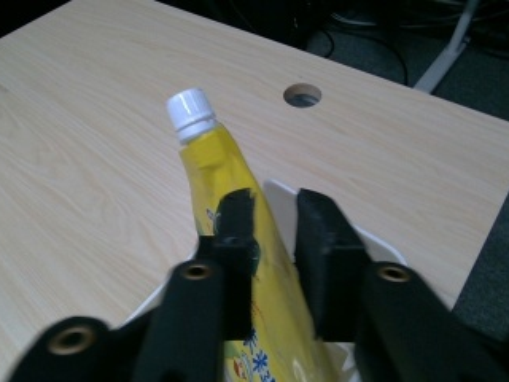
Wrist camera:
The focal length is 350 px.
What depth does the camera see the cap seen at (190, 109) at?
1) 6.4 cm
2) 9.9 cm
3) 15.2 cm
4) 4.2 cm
3
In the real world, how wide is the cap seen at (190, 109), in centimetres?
1.9 cm
